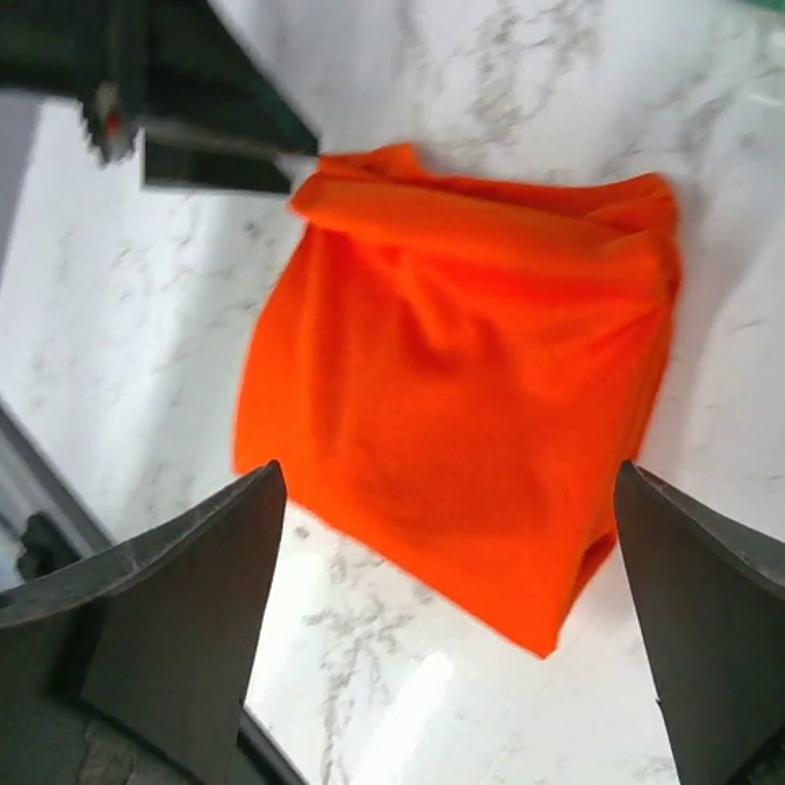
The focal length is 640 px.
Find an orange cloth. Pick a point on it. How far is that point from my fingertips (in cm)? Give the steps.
Where the fingertips would meet: pixel (448, 483), depth ≈ 14.9 cm
Orange cloth: pixel (457, 355), depth ≈ 29.7 cm
Forward = object depth − fingertip depth = 29.7 − 14.9 = 14.8 cm
Right of the fingertips ≈ 0.2 cm
Down from the fingertips ≈ -3.9 cm
Distance = √(forward² + right² + down²) = √(14.8² + 0.2² + (-3.9)²) = 15.3 cm
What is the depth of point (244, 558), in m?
0.119
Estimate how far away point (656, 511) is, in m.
0.120
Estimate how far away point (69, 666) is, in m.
0.067
